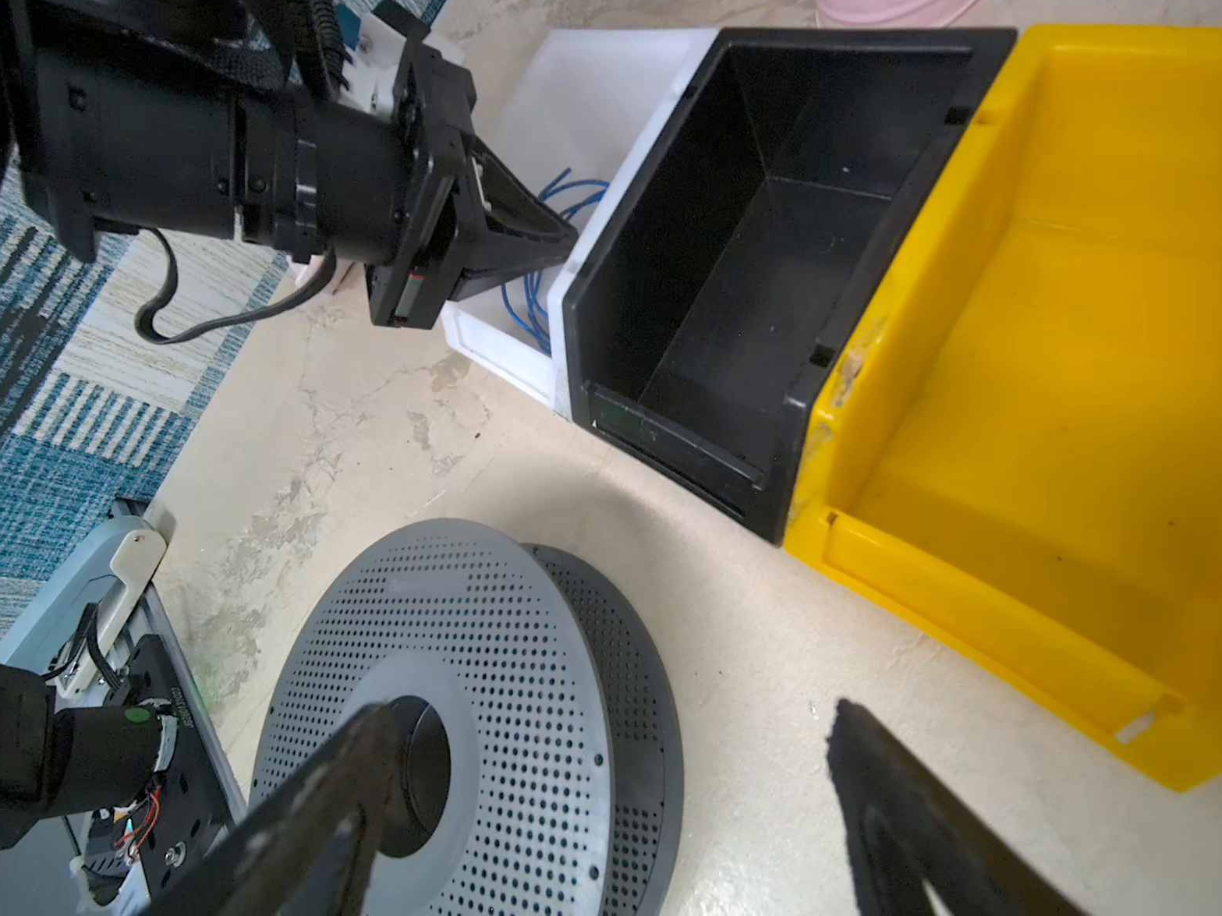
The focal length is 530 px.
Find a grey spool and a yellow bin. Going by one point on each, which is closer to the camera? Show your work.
Grey spool: pixel (460, 618), depth ≈ 22.6 cm
Yellow bin: pixel (1084, 479), depth ≈ 19.1 cm
Depths: 19.1 < 22.6
Closer: yellow bin
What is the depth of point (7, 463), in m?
0.519
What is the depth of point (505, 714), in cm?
20.2
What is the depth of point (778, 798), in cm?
20.8
